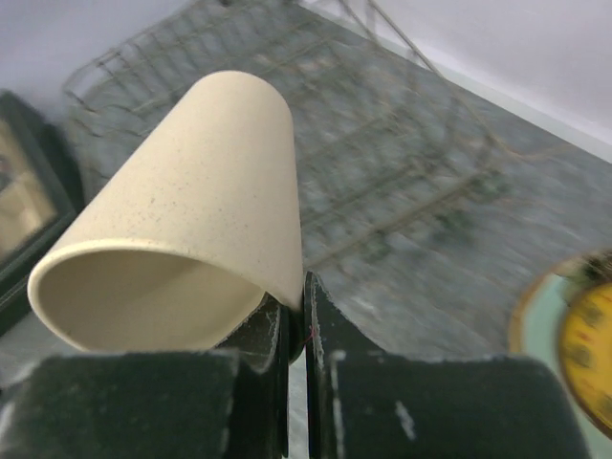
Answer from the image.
Query: Determine whether pixel (500,170) is positioned farther from the camera than pixel (239,126). Yes or no?
Result: yes
Query: Camera-to-pixel (284,183) range?
Result: 0.15 m
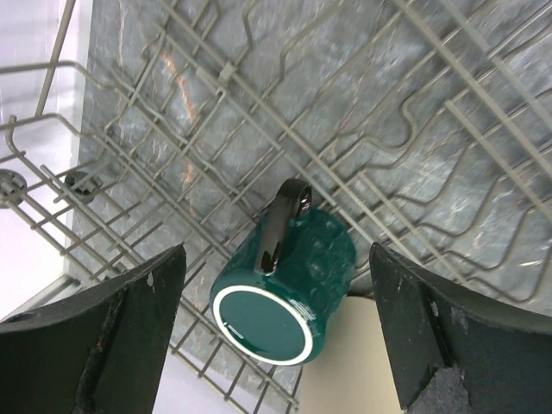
Query: Camera-to-pixel (362,360) range?
Result: 0.24 m
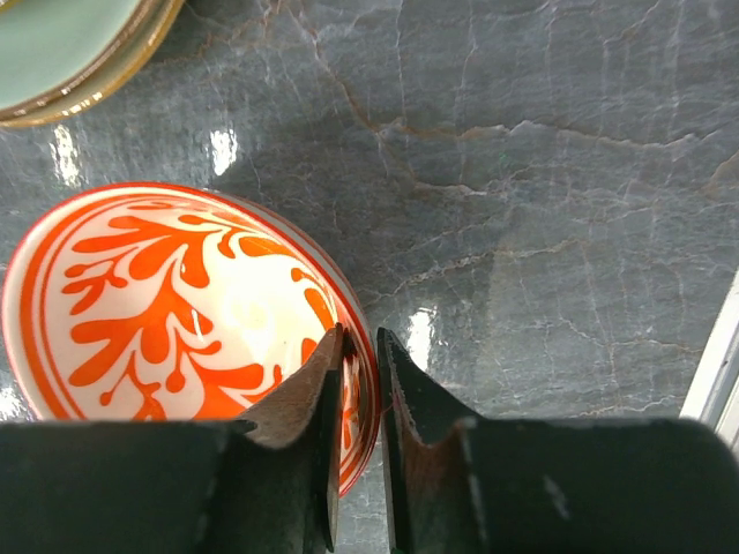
Query: Camera-to-pixel (104,46) range?
Result: 0.12 m
